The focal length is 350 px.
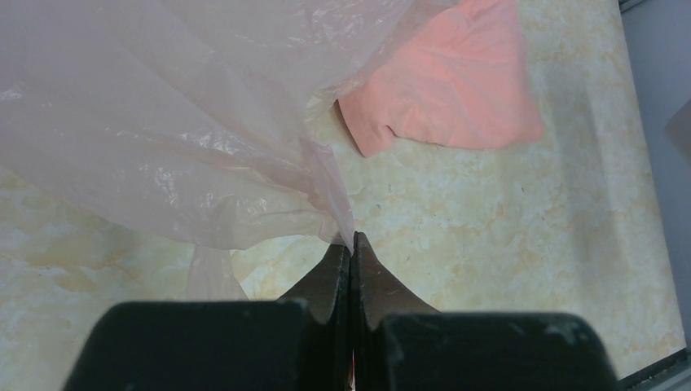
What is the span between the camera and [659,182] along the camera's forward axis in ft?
2.309

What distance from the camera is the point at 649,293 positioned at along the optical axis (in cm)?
60.7

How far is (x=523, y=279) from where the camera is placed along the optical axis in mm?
475

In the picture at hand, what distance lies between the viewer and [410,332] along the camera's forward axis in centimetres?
3.4

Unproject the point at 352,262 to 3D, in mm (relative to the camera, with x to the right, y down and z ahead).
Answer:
(0, 22, 115)

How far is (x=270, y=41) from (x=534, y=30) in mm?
498

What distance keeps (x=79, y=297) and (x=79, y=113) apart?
0.145 meters

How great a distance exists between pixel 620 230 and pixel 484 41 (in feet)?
1.337

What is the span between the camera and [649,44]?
72.1 centimetres

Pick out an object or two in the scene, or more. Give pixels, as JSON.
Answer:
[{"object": "film", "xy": [163, 122]}]

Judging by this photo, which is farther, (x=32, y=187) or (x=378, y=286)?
(x=32, y=187)

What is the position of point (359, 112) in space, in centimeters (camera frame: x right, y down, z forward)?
(0.9, -8.5, 36.2)

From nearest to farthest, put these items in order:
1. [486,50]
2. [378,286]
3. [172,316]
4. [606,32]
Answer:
[172,316] → [378,286] → [486,50] → [606,32]

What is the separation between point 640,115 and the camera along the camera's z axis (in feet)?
2.237

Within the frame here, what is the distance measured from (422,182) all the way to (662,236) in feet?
1.828

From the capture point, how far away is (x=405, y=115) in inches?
15.13

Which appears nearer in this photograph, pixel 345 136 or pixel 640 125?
pixel 345 136

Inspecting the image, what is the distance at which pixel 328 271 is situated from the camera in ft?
0.338
